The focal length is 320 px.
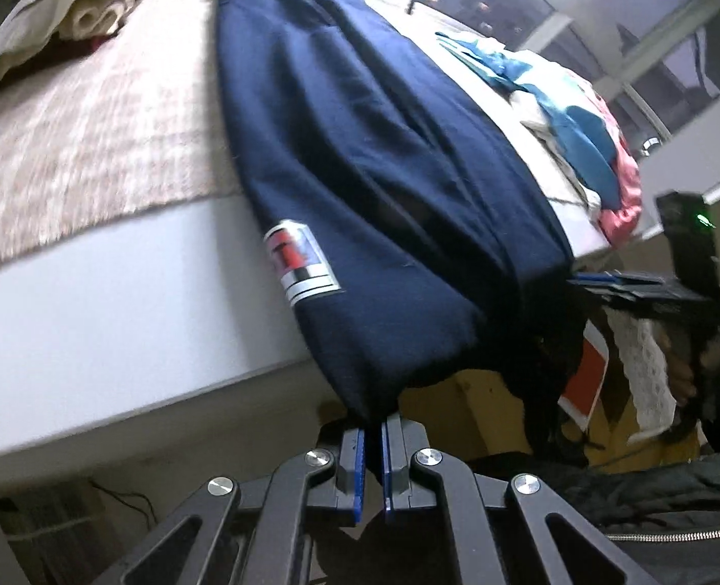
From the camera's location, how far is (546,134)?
0.353 m

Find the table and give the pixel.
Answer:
(122, 292)

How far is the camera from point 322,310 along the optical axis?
97mm

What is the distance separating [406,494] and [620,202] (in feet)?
1.607

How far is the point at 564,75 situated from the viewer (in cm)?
35.3

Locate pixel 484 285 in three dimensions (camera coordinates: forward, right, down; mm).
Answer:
(143, 59, -4)

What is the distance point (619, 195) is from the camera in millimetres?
327

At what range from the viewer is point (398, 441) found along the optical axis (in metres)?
0.086

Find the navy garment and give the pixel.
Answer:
(368, 180)

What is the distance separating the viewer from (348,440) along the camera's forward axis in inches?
3.44

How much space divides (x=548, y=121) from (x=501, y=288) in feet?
1.224

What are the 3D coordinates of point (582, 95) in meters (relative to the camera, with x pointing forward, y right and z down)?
(0.330, 0.342, -0.319)

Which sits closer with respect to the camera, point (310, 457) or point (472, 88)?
point (310, 457)

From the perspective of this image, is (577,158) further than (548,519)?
Yes

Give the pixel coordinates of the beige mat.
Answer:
(87, 134)

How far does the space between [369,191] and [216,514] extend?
0.129m

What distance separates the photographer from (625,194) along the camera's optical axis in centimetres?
32.3

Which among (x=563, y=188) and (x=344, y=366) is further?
(x=563, y=188)

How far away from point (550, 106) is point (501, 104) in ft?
0.248

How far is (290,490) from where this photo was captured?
6.3 centimetres
